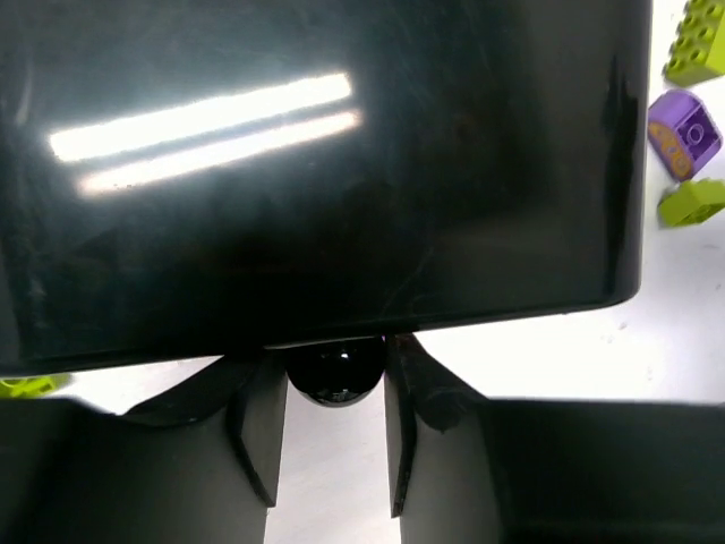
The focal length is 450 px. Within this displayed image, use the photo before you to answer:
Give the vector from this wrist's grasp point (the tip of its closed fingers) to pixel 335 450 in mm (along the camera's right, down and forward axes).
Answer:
(-7, 103, 156)

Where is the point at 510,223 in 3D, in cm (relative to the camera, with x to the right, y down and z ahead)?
(3.6, -1.2, 10.3)

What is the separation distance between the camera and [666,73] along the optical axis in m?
0.331

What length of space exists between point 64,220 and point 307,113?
0.053 metres

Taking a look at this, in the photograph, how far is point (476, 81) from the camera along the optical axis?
0.093 m

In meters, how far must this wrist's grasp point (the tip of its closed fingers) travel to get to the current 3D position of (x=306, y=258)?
0.056

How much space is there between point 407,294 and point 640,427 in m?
0.072

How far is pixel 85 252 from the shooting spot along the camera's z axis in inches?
3.55

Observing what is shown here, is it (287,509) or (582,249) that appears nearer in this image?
(582,249)

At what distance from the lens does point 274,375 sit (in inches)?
4.55

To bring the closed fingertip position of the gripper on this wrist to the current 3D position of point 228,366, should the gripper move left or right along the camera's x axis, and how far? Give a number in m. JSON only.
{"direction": "left", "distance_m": 0.022}

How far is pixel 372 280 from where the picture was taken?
101 mm

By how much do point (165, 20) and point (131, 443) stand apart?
0.076 m

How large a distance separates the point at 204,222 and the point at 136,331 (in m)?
0.028

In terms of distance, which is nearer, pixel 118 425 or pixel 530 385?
pixel 118 425

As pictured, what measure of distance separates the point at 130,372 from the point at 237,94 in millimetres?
232

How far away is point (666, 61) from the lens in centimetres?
33.3

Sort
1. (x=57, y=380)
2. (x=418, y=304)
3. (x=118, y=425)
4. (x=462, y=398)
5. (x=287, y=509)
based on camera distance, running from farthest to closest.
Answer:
(x=287, y=509)
(x=57, y=380)
(x=418, y=304)
(x=462, y=398)
(x=118, y=425)

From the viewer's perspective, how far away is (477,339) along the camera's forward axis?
32.2 cm

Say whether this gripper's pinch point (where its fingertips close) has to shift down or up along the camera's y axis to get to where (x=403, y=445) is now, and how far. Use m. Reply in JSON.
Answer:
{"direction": "down", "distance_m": 0.017}

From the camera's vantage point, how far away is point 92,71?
0.271ft

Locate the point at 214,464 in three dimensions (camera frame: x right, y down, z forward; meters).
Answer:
(-0.022, 0.029, 0.069)

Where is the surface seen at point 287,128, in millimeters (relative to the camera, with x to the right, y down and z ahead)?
(-14, -30, 90)

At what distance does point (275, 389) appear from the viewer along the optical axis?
0.118 m

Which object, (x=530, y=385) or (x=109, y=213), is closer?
(x=109, y=213)

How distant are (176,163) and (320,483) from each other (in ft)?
0.896

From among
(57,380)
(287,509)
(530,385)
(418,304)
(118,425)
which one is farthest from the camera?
(530,385)
